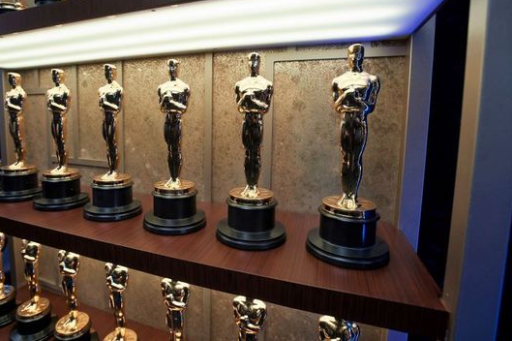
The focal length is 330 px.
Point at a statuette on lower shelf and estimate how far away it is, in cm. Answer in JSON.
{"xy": [346, 208], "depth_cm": 51.7}
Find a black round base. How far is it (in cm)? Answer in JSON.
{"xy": [347, 253], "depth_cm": 50.4}
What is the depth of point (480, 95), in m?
0.371
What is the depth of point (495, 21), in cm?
36.4
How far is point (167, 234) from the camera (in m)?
0.618
